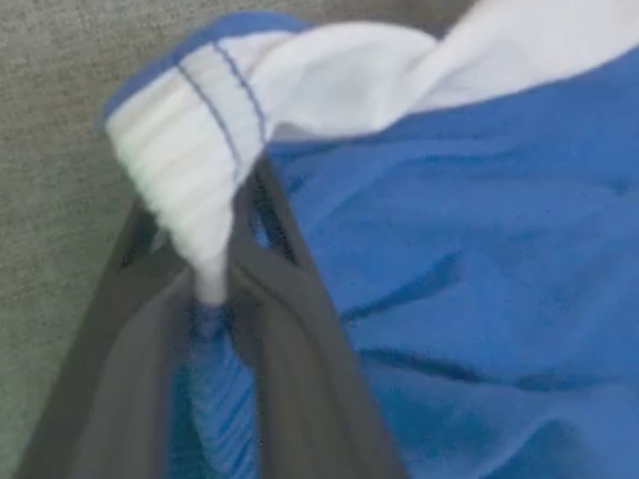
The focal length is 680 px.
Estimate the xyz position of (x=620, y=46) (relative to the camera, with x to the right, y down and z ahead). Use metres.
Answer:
(0.062, -0.040, 0.149)

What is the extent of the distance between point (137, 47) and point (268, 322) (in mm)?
72

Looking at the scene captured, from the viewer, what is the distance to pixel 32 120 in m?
0.119

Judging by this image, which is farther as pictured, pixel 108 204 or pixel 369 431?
pixel 108 204

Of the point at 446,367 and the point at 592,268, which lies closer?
the point at 446,367

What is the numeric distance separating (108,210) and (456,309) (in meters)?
0.072

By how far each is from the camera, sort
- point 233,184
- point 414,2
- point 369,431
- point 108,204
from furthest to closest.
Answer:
point 414,2
point 108,204
point 233,184
point 369,431

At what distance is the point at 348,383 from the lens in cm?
7.3

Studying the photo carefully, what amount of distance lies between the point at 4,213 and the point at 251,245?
5.8cm

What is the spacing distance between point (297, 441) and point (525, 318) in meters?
0.102

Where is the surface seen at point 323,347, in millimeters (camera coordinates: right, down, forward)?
(0, 11, 76)

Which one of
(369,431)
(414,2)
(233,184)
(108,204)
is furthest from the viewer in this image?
(414,2)

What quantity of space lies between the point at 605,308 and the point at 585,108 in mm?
45

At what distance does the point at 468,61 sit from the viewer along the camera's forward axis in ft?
0.404

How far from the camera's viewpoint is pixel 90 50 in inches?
4.81

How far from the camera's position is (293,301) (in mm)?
81

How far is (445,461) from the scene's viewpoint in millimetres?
135

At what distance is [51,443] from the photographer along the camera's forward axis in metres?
0.063

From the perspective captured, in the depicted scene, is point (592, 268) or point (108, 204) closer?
point (108, 204)

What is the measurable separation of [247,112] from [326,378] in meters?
0.039

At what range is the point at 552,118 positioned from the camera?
15.9 cm

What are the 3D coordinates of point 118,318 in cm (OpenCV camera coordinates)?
(-2.3, 0.9, 7.7)

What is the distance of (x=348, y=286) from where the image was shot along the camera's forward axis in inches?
5.36
